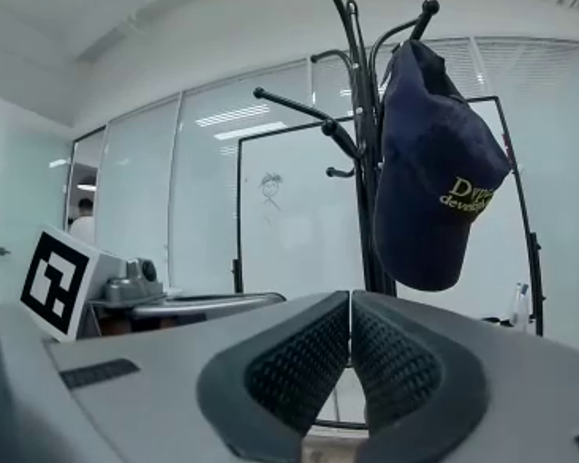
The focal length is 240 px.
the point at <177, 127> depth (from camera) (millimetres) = 1759
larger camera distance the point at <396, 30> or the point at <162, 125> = point at <162, 125>
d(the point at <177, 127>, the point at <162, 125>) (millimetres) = 223
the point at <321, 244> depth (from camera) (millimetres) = 961
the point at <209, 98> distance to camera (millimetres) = 1644
